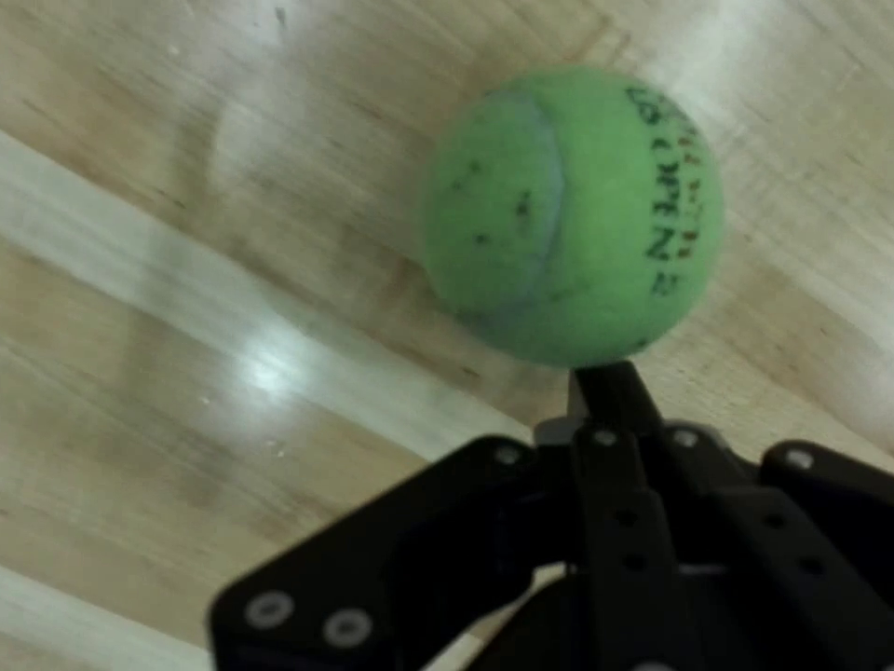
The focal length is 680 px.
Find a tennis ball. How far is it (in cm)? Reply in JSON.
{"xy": [575, 218], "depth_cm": 12.3}
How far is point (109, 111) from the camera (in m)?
0.17
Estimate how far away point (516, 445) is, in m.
0.12
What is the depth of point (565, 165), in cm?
12.3
